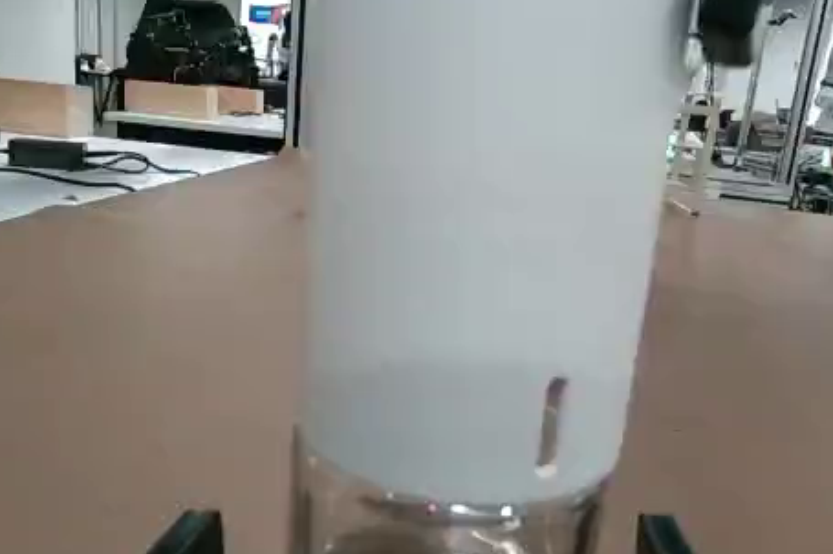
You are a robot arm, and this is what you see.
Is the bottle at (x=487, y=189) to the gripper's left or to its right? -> right
